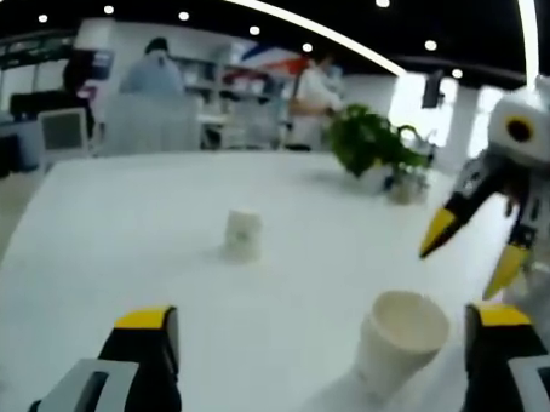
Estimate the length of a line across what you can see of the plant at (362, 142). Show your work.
True span ≈ 34.4 cm
Endpoints: (329, 128), (418, 167)
Span in the image = sqrt((418 - 329)^2 + (167 - 128)^2) = 97 px
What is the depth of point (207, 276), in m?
0.34
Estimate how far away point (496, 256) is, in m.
0.57
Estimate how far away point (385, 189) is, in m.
0.95
